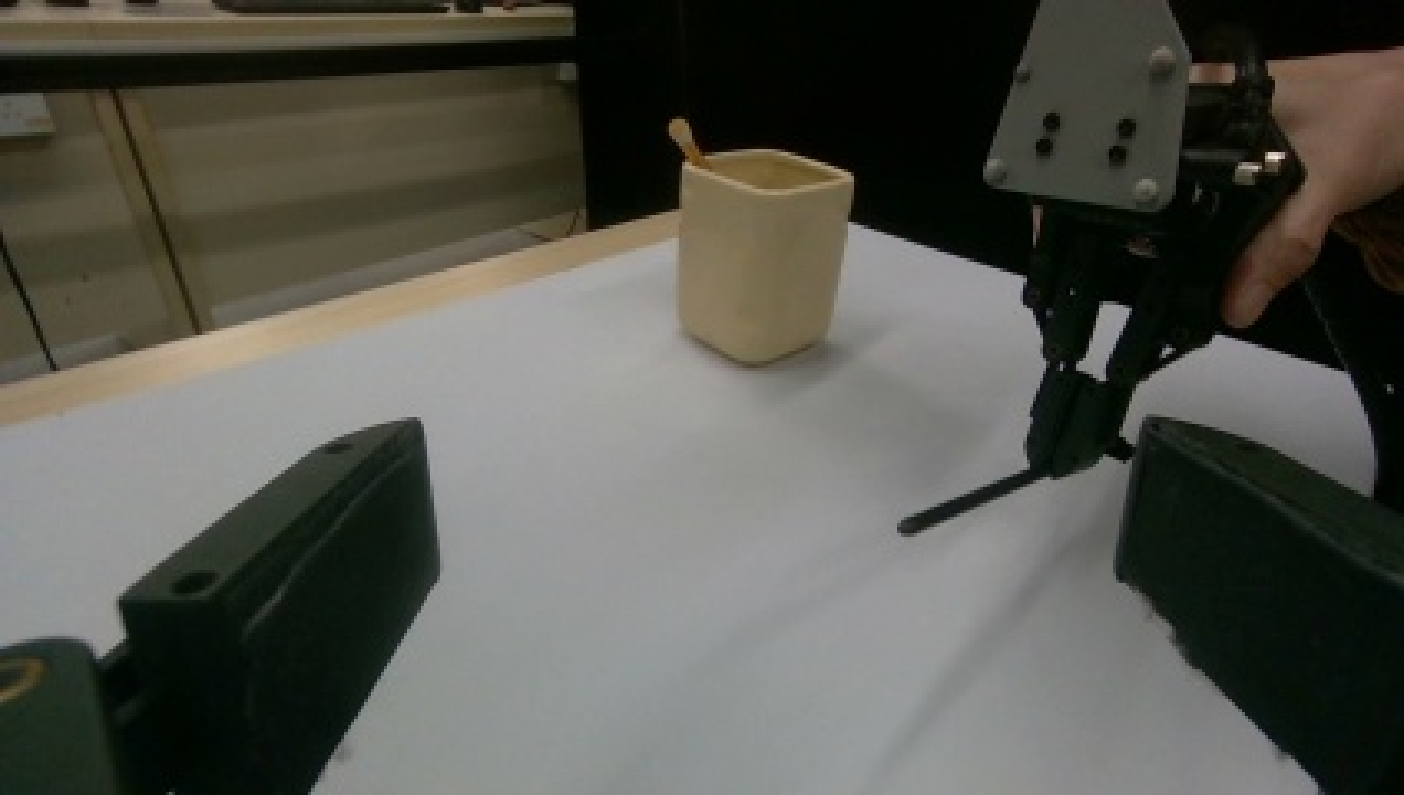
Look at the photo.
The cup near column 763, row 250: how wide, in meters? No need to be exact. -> 0.10 m, roughly.
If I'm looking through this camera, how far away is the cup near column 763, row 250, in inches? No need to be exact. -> The camera is 16 in from the cup near column 763, row 250.
